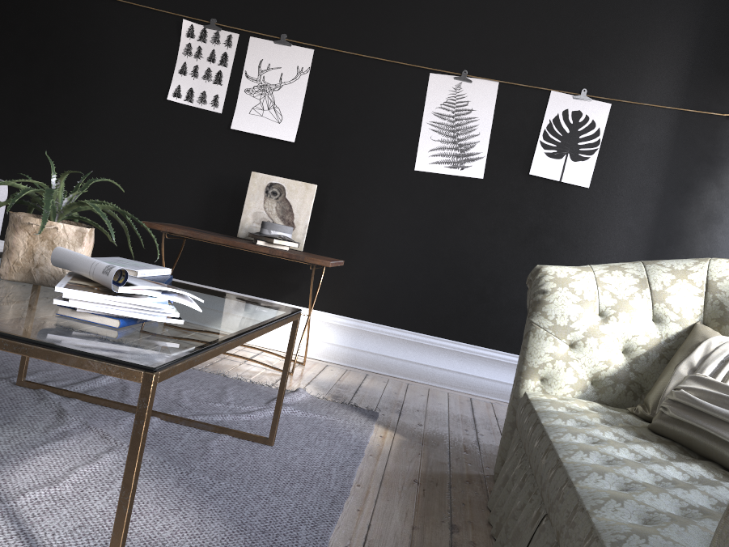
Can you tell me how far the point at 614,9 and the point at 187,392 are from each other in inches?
142

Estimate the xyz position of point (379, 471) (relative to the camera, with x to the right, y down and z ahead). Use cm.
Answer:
(6, 79, 284)

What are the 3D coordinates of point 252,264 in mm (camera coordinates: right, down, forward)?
(-779, -64, 5001)

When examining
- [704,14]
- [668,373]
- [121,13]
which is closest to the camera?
[668,373]

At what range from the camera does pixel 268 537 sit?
6.72 ft

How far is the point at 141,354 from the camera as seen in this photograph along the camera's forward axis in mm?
1512

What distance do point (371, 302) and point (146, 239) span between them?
165 centimetres

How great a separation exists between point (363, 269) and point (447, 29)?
5.59 ft

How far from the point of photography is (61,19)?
5.10m

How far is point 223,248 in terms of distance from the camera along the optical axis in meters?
5.02

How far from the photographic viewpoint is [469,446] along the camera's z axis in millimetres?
3501

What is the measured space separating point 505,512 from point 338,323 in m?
2.67

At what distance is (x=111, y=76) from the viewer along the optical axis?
507 centimetres

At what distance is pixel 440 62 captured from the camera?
4.82 m

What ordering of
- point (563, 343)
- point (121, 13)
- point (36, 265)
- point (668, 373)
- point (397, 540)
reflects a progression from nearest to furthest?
point (36, 265) < point (397, 540) < point (668, 373) < point (563, 343) < point (121, 13)

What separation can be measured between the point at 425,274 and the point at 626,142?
1.58m

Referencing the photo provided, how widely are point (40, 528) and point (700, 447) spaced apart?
188 cm

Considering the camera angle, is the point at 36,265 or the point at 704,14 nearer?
the point at 36,265

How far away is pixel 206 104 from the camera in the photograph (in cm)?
500

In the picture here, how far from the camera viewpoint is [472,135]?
4803 millimetres

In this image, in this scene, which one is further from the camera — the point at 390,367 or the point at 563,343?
the point at 390,367

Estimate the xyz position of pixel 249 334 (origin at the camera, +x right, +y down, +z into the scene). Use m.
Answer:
(-0.33, 0.18, 2.10)

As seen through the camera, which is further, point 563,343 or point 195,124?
point 195,124
